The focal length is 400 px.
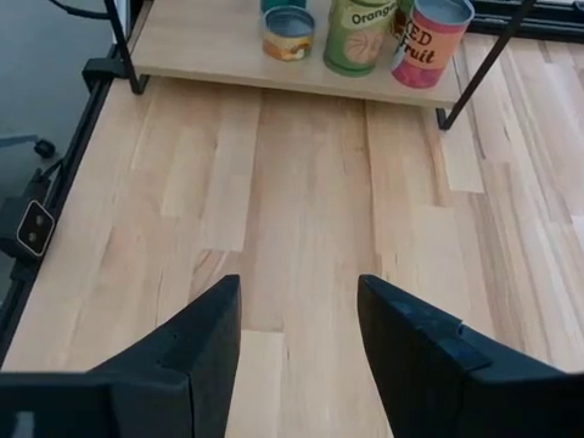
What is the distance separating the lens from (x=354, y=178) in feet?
1.537

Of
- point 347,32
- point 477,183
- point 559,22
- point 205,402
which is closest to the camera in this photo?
point 205,402

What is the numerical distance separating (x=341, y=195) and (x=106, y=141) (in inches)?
11.11

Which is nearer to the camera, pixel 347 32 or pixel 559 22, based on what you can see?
pixel 347 32

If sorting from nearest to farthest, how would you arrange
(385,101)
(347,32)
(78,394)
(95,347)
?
(78,394) < (95,347) < (347,32) < (385,101)

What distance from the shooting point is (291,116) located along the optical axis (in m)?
0.507

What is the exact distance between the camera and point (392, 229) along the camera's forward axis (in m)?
0.439

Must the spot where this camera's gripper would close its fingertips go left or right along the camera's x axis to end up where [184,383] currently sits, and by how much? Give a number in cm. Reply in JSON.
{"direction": "left", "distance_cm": 1.9}

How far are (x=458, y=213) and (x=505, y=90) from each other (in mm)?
241

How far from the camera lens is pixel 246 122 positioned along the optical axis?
0.493 m

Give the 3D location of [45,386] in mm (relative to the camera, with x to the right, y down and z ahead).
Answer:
(-22, 15, 33)

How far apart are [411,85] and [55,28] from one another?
6.222ft

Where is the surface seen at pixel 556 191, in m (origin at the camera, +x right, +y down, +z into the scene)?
(0.318, -0.033, 0.494)

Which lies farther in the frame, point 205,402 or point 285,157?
point 285,157

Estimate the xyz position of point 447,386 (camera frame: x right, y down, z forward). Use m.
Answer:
(0.025, 0.027, 0.066)

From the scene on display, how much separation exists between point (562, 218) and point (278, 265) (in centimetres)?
33.8

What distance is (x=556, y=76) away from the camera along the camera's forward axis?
609 mm

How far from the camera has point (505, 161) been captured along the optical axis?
1.675 ft

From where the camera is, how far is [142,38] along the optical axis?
0.485 m

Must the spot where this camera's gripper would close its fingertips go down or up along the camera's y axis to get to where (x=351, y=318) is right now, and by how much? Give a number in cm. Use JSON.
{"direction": "down", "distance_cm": 7.6}

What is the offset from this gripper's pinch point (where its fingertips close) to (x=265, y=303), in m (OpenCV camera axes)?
(-0.029, 0.062, 0.270)

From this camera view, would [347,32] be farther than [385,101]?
No

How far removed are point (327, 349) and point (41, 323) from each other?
0.263m

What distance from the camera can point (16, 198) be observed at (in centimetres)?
34.3

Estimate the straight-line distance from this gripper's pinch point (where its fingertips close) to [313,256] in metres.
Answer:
0.303

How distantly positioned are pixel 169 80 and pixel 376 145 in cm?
28.2

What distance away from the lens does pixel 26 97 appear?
4.984ft
